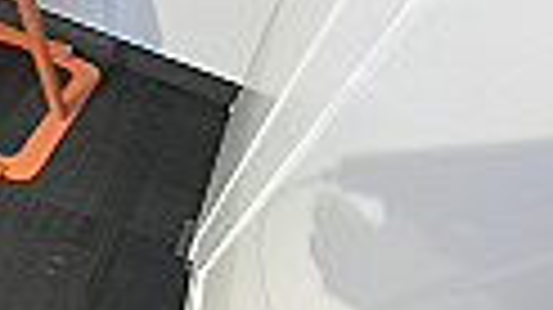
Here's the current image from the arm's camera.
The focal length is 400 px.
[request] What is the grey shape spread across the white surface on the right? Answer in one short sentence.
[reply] It is a shadow cast on the white surface.
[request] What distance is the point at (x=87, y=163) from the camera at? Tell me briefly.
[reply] Measured from the camera, the point at (x=87, y=163) is 40.7 in away.
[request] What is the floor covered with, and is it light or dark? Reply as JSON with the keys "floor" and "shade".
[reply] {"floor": "carpet", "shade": "dark"}
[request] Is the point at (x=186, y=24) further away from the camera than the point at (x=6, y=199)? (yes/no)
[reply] Yes
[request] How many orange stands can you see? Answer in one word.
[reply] One
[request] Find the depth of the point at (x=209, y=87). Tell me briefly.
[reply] The point at (x=209, y=87) appears at a camera distance of 50.9 in.
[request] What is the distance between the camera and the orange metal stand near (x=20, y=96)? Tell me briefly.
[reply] The camera sees the orange metal stand near (x=20, y=96) at a depth of 41.8 in.
